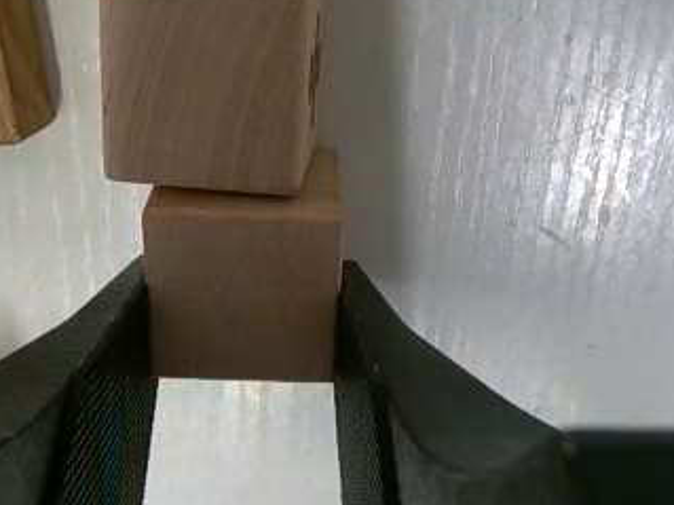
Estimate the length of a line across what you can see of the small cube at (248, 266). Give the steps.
Real size ≈ 3.0 cm
Edges: (144, 266), (341, 266)
Size in the image = 341 - 144 = 197 px
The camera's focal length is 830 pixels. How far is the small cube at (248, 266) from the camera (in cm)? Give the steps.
Depth = focal length × real size / size in the image = 830 × 3.0 / 197 = 12.6 cm
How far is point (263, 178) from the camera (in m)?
0.124
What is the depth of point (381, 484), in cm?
7.3
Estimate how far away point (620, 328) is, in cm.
15.1
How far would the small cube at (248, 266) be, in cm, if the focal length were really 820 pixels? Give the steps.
Depth = focal length × real size / size in the image = 820 × 3.0 / 197 = 12.5 cm
